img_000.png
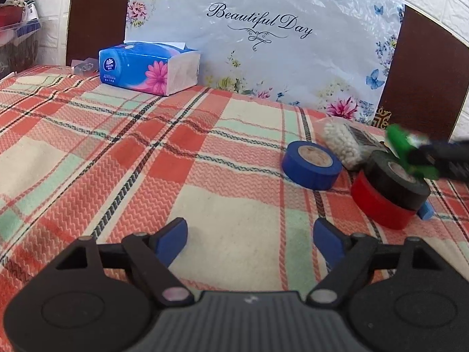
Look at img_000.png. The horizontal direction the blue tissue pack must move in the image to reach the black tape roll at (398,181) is right.
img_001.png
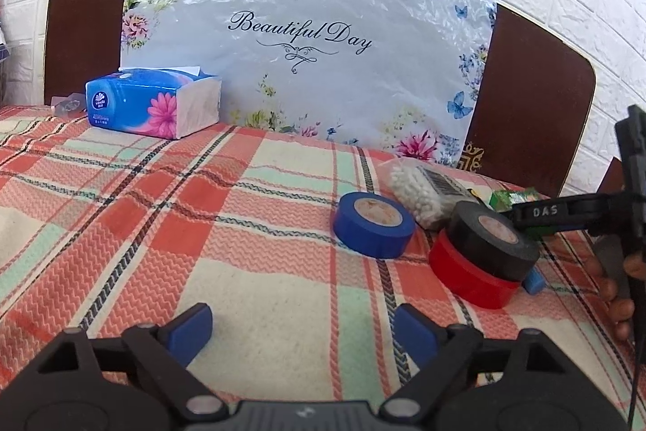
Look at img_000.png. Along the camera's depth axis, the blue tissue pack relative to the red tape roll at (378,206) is farther.
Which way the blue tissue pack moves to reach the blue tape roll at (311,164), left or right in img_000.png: right.
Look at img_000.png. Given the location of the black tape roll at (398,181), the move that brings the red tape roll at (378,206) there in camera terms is 2.1cm to the right, 2.2cm up and 0.1cm back.
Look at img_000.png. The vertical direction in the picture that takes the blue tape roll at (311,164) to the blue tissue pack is up.
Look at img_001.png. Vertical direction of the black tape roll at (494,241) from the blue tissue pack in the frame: down
